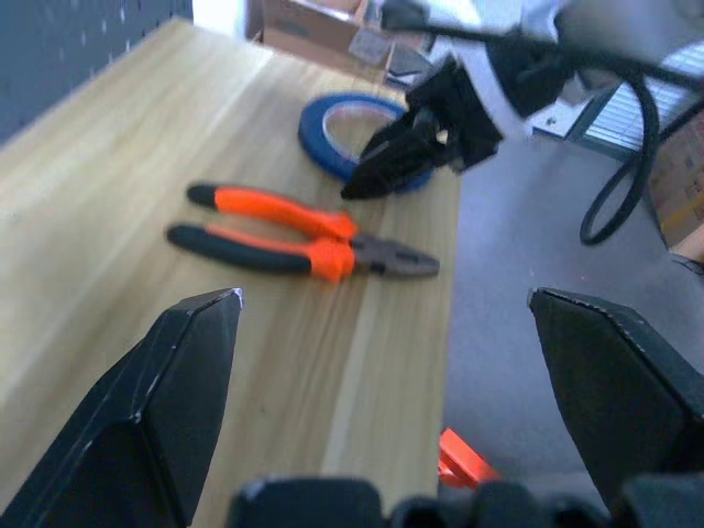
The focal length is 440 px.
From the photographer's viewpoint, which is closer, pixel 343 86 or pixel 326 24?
pixel 343 86

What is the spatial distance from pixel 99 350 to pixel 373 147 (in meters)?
0.21

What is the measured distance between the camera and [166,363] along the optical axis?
66 millimetres

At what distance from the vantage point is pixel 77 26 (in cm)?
29.2

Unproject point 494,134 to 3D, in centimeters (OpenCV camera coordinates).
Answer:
(8.4, -7.6, 25.2)

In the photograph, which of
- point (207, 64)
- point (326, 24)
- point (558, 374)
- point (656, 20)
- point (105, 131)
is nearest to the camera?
point (558, 374)

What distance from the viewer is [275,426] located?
20.1 cm

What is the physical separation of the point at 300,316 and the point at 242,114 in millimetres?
187

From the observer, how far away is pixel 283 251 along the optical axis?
0.24m

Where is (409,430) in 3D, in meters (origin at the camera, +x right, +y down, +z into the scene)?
(0.029, 0.081, 0.211)

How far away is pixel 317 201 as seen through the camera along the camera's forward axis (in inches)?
11.73

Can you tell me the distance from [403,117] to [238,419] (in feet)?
0.70

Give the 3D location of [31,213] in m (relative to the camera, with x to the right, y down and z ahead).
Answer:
(-0.179, -0.028, 0.242)

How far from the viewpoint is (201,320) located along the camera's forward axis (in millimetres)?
78

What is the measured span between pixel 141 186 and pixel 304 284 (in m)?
0.12

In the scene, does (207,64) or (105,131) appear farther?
(207,64)

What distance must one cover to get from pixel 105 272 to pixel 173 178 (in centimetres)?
8.1

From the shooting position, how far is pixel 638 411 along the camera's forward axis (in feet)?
0.22

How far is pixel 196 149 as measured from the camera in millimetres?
304

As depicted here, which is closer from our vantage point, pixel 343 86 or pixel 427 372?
pixel 427 372

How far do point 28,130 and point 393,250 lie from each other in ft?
0.81

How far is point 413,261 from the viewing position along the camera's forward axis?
0.853ft

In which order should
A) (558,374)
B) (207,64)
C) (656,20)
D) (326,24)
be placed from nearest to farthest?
(558,374) → (656,20) → (207,64) → (326,24)
